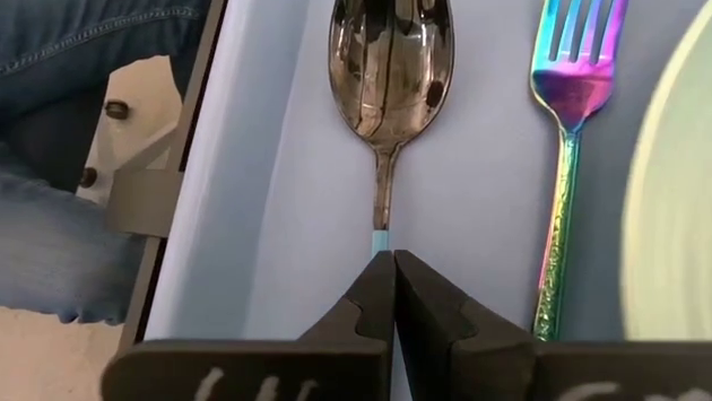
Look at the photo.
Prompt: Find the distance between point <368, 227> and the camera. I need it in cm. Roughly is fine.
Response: It's about 12 cm away.

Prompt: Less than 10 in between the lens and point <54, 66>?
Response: no

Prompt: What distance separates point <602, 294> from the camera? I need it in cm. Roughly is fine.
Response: The depth is 10 cm.

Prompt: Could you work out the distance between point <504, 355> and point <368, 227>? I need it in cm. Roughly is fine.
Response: Roughly 8 cm in a straight line.

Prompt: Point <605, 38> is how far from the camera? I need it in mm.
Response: 116 mm, roughly.

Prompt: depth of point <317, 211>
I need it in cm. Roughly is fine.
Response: Looks like 13 cm.

